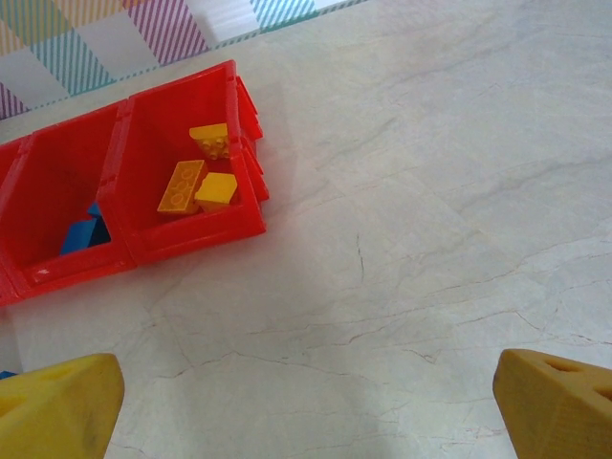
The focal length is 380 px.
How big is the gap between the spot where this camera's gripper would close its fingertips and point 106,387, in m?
0.048

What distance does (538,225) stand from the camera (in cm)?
27.6

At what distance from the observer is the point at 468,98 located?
0.363 meters

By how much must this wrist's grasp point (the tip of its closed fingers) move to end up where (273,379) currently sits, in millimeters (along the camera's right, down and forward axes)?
(-22, 72, 177)

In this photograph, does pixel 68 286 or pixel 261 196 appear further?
pixel 68 286

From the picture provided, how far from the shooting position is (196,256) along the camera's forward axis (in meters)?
0.351

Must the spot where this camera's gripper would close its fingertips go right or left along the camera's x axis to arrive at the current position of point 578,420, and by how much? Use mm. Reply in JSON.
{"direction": "right", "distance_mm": 48}

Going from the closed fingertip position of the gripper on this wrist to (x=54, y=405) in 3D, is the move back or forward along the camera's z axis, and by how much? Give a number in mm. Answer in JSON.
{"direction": "back", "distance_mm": 23}

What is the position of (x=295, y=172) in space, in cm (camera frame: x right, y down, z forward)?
(-0.5, -5.8, 37.3)

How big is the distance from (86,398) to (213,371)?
0.220 metres

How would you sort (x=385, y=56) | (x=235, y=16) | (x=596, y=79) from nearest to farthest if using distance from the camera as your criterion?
(x=596, y=79) < (x=385, y=56) < (x=235, y=16)

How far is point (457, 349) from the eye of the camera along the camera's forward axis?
0.247 m

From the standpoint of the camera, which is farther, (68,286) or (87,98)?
(87,98)

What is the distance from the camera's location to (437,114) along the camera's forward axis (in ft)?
1.192

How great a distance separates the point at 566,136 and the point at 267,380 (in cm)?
31.1

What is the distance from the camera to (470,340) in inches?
9.72

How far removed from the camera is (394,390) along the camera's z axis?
0.244 metres

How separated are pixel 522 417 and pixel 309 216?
10.45 inches

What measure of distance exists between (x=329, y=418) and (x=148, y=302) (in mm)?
191

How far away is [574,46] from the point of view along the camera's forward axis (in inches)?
14.25

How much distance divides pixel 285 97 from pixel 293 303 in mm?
262

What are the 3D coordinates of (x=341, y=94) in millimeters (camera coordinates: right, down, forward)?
(45, -153, 420)

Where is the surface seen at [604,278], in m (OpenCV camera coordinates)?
(0.199, 0.032, 0.244)

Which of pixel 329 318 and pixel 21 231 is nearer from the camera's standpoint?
pixel 329 318

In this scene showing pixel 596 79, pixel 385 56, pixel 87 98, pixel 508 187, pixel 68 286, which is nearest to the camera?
pixel 508 187

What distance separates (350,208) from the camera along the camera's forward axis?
1.089ft

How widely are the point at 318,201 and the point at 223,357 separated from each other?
0.157 metres
